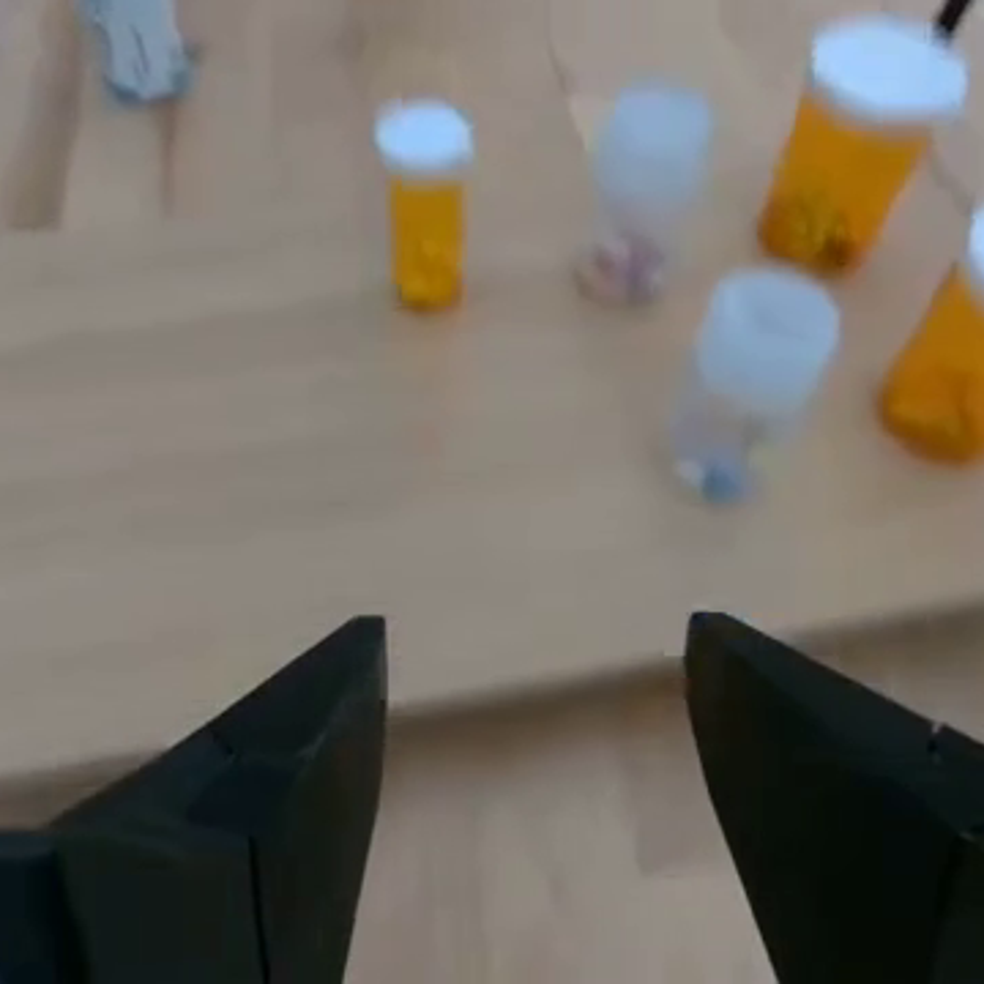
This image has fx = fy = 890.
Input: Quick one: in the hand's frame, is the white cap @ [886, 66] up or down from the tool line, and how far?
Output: 3.3 inches up
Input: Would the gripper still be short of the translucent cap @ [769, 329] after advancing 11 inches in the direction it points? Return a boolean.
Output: false
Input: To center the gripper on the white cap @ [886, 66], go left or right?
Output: right
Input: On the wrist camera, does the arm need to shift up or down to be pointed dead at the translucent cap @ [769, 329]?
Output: up
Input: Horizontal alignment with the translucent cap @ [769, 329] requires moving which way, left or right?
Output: right
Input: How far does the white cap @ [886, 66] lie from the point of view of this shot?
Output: 10.0 inches
